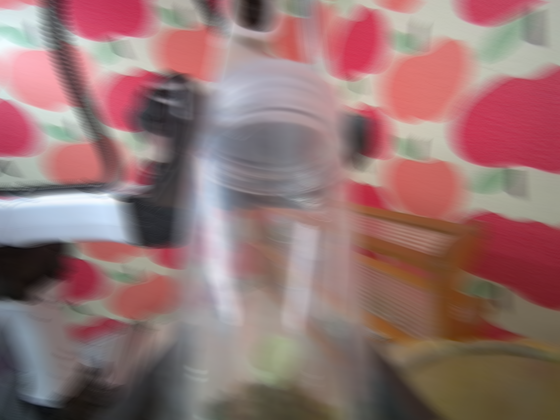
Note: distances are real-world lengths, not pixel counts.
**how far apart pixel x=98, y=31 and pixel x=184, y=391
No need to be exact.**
~794 mm

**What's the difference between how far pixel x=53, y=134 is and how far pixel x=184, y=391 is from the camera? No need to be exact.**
~502 mm

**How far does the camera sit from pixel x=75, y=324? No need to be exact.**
~693 mm

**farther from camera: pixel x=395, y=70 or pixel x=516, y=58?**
pixel x=395, y=70

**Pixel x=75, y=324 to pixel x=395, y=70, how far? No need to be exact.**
~1097 mm

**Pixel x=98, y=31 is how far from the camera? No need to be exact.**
~542 mm

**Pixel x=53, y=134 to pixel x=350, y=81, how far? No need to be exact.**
~804 mm

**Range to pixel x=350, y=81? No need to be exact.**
~670 mm

